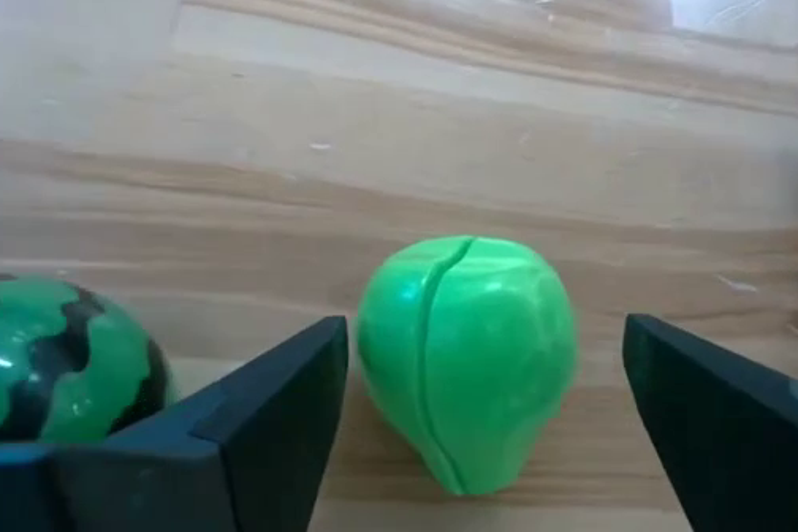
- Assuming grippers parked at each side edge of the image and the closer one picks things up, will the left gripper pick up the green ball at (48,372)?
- yes
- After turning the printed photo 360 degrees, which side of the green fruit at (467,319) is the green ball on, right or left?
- left
